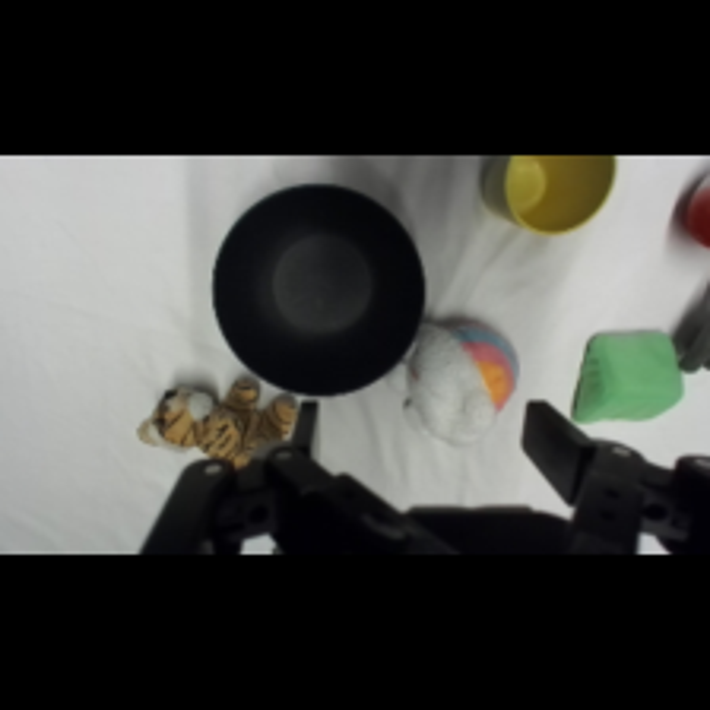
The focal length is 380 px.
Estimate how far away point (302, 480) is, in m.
0.096
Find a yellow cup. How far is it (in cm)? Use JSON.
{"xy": [549, 194], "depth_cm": 33.8}
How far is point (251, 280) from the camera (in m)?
0.354
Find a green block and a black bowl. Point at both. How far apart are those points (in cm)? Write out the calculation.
Green block: pixel (635, 375), depth ≈ 38.0 cm
Black bowl: pixel (318, 293), depth ≈ 37.7 cm
Gap across the image ≈ 32.4 cm
Depth gap = 38.0 - 37.7 = 0.3 cm
Total distance = √(gap across the image² + depth gap²) = √(32.4² + 0.3²) = 32.4 cm
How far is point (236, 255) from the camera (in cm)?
32.7
